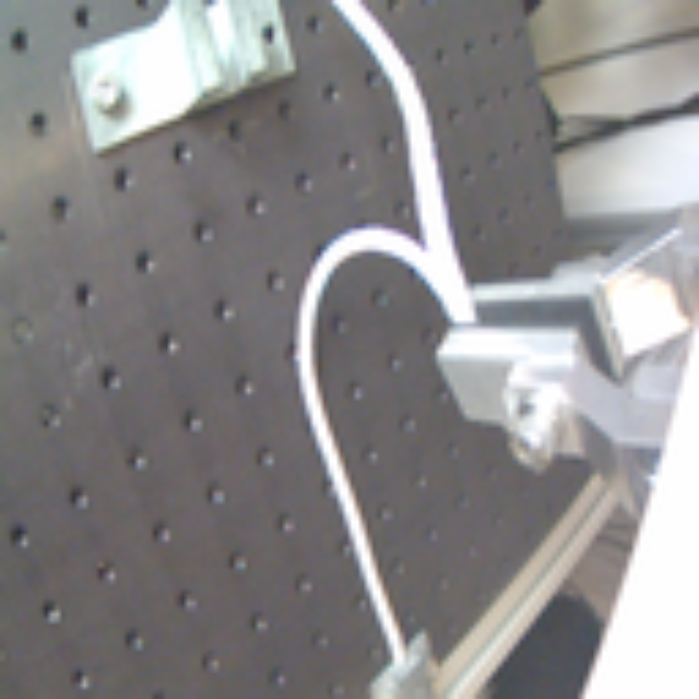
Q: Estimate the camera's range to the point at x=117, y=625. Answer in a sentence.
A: The camera is separated from the point at x=117, y=625 by 8.1 in.
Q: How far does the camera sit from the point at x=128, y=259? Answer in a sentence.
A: The image puts the point at x=128, y=259 at a depth of 8.0 in.
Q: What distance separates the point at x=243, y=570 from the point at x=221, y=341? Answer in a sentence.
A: Going straight from the point at x=243, y=570 to the point at x=221, y=341 covers 2.9 in.
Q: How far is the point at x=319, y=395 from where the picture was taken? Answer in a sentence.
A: The point at x=319, y=395 sits 10.0 in from the camera.
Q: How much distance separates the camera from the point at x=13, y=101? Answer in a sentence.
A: The distance between the camera and the point at x=13, y=101 comes out to 6.9 in.
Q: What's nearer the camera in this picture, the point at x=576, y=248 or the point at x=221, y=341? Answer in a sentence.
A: Comparing the point at x=576, y=248 with the point at x=221, y=341, the nearer to the camera is the point at x=221, y=341.
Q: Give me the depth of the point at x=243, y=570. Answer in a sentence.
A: From the lens, the point at x=243, y=570 is about 9.3 in away.
